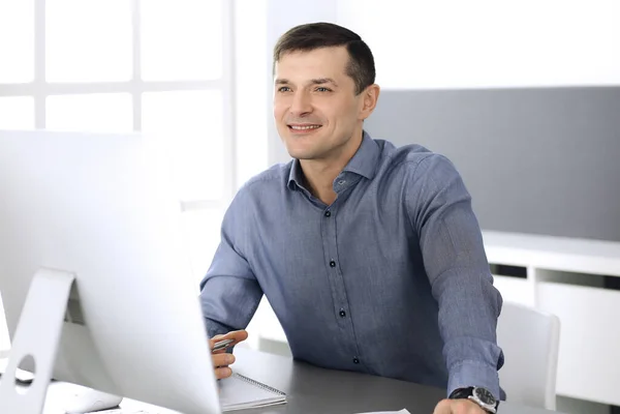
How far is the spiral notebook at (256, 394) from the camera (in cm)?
281.3
